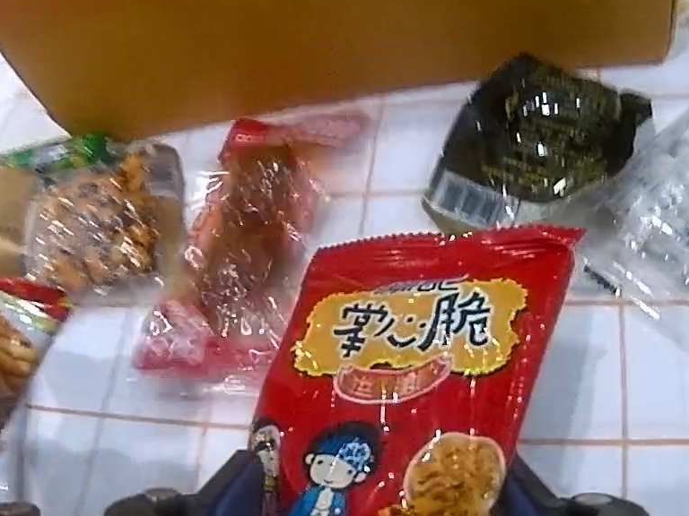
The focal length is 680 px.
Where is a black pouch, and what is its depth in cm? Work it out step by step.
Pixel: (533, 144)
Endpoints: (451, 127), (602, 186)
Span in pixels = √((602 − 451)² + (186 − 127)²) = 162 px
Physical span ≈ 5.9 cm
Distance from the camera = focal length × physical span / span in pixels = 680 × 5.9 / 162 = 24.8 cm
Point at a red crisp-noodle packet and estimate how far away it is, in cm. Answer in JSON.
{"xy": [416, 377], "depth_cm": 13.7}
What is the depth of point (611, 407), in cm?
20.4
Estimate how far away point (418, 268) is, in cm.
15.6
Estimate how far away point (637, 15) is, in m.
0.242
